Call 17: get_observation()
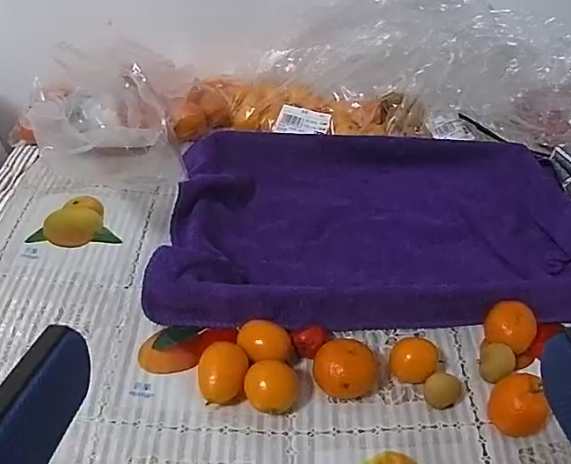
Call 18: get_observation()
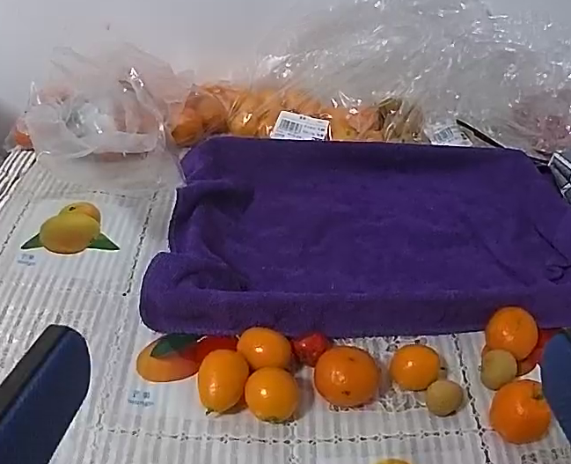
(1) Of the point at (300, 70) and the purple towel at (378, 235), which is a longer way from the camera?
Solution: the point at (300, 70)
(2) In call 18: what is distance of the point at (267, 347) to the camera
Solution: about 34.6cm
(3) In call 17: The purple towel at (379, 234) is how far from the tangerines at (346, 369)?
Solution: about 16.4cm
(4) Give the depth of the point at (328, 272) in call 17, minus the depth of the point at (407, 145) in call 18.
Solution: -10.0cm
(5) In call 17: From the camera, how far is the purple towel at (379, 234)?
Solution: about 46.5cm
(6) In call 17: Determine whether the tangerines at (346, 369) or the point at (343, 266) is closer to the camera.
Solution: the tangerines at (346, 369)
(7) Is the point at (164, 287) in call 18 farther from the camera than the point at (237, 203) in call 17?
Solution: nope
